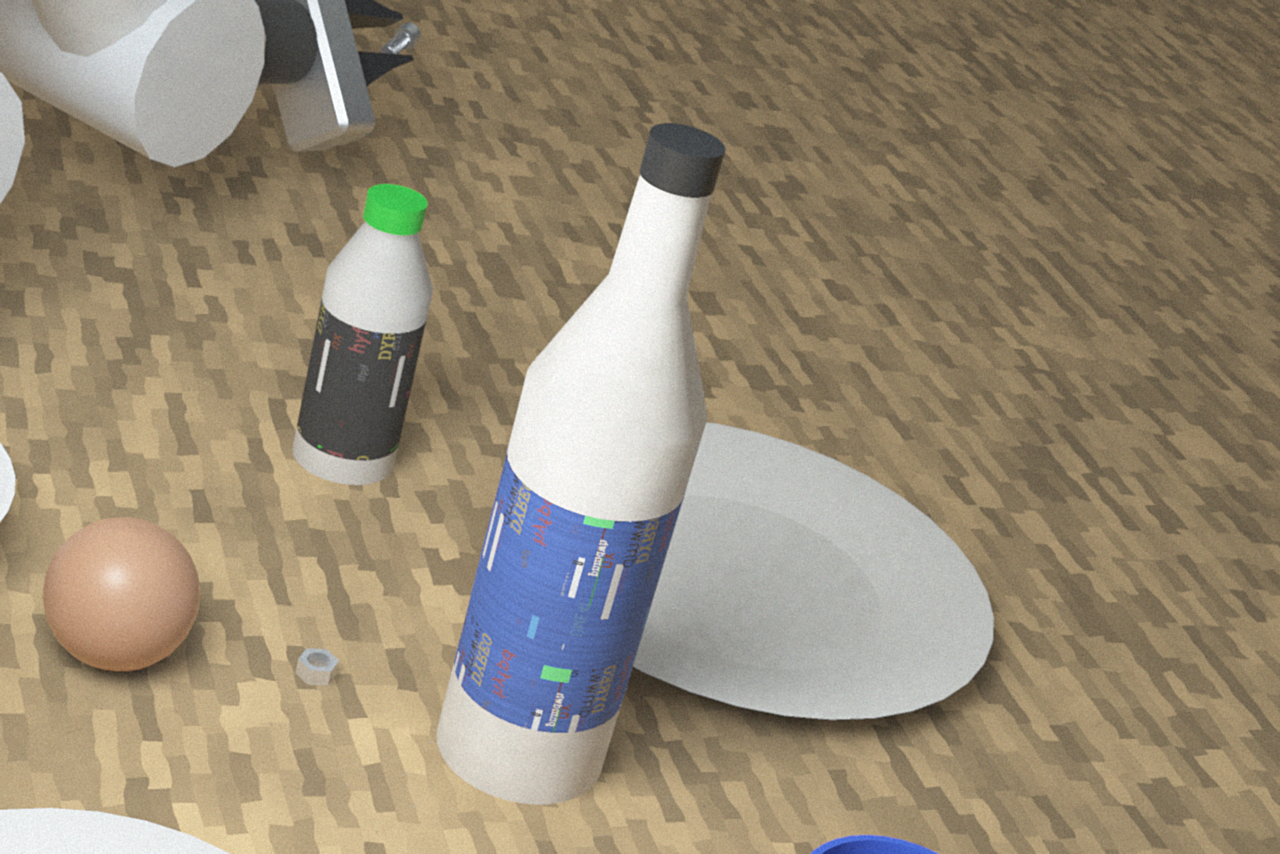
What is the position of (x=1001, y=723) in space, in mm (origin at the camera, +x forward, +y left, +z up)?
(1095, -180, -148)

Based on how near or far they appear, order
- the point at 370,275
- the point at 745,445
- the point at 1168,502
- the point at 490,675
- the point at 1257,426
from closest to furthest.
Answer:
the point at 490,675 < the point at 370,275 < the point at 745,445 < the point at 1168,502 < the point at 1257,426

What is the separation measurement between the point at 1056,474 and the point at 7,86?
0.65 m

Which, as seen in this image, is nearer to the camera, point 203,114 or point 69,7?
point 69,7

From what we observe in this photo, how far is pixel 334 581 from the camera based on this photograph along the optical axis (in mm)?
1060

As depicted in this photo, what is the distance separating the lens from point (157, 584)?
3.051 ft

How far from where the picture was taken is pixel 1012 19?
214.0 centimetres

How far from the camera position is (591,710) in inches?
36.86

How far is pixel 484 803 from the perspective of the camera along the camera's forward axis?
0.95m

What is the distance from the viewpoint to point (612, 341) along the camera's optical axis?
2.821ft

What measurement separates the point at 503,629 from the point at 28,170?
1.943ft

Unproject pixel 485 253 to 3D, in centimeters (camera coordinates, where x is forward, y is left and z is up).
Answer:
(140.9, 9.9, 11.1)

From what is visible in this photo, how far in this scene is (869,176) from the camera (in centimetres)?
168.9

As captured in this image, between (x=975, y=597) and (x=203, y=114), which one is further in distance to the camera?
(x=203, y=114)

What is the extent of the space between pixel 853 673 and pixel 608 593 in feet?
0.74

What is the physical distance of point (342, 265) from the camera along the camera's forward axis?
1.09 metres

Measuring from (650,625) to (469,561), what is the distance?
0.320 ft
